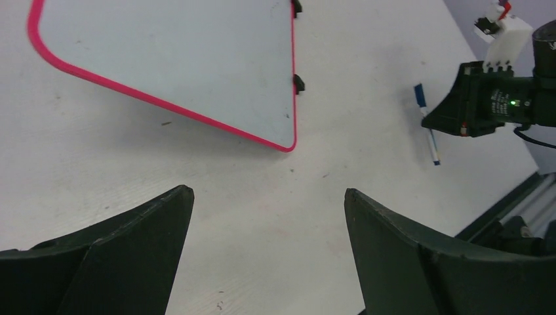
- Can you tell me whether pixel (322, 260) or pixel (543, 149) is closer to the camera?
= pixel (322, 260)
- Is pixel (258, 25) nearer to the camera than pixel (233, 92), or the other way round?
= pixel (233, 92)
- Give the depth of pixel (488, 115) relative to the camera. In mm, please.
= 366
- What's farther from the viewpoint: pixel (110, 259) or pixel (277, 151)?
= pixel (277, 151)
